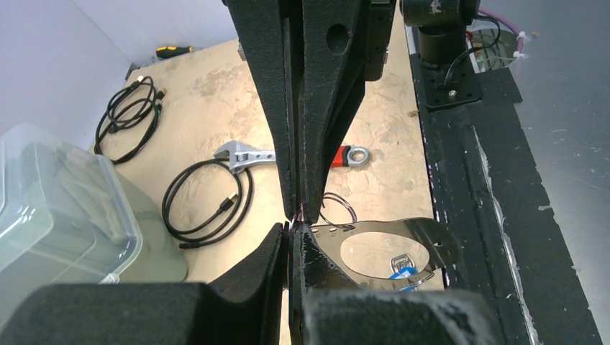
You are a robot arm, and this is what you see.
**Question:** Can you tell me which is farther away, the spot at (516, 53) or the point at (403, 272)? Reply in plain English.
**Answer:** Between the point at (403, 272) and the spot at (516, 53), the one that lies farther from the camera is the spot at (516, 53).

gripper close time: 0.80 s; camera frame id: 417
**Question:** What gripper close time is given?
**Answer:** 0.80 s

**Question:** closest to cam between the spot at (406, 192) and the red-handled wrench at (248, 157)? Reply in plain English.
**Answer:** Looking at the spot at (406, 192) and the red-handled wrench at (248, 157), the camera sits closer to the spot at (406, 192).

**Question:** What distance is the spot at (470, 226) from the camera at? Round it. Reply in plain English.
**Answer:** Looking through the camera, the spot at (470, 226) is about 33 cm away.

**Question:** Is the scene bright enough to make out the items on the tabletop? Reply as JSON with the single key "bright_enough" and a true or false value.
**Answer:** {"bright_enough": true}

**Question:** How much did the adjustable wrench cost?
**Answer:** Can't tell from the photo.

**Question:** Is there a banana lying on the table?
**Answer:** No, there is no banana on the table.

